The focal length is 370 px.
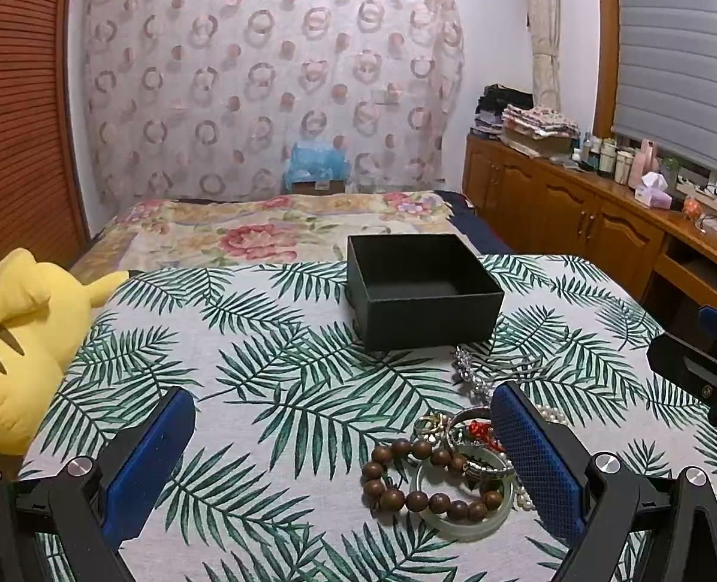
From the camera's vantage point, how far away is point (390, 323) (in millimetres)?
313

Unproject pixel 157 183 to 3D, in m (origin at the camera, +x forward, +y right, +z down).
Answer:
(1.933, -1.210, -0.648)

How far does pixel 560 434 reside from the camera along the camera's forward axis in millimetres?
80

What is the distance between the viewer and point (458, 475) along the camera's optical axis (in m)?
0.226

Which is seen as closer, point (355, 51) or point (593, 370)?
point (593, 370)

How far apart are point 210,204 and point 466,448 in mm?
1463

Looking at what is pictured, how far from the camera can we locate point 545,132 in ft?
5.003

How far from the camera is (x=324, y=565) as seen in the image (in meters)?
0.169

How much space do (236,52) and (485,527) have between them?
87.67 inches

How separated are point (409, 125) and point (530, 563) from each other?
2259 mm

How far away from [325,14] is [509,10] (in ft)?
4.024

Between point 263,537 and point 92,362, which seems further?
point 92,362

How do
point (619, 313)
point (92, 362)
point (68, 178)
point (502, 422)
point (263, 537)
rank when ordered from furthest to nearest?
point (68, 178)
point (619, 313)
point (92, 362)
point (263, 537)
point (502, 422)

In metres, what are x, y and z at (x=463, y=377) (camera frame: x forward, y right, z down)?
(0.300, 0.090, 0.074)

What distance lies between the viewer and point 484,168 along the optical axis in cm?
210.4

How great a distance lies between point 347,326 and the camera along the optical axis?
0.361 metres

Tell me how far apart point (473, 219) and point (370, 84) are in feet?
3.668

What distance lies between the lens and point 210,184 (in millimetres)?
2022

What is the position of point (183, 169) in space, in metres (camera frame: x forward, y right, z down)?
(1.935, -1.038, -0.719)

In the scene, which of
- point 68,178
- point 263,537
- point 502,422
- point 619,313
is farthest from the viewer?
point 68,178

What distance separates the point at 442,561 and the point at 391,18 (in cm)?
235.4

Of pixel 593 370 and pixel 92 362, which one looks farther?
pixel 593 370

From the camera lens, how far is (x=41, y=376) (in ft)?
1.367
